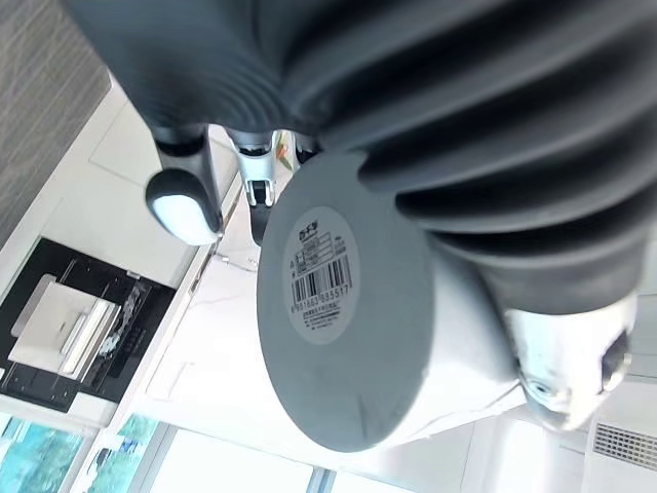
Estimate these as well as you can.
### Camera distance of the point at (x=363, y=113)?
5.6 centimetres

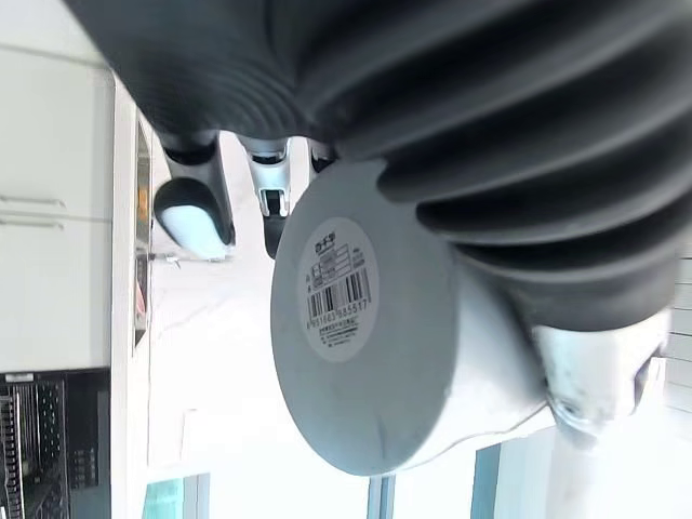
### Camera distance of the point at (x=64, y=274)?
78.6 centimetres

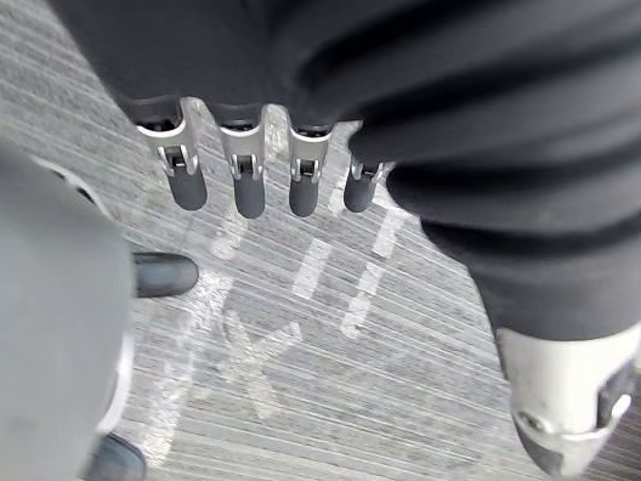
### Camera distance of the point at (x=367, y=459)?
60.5 centimetres

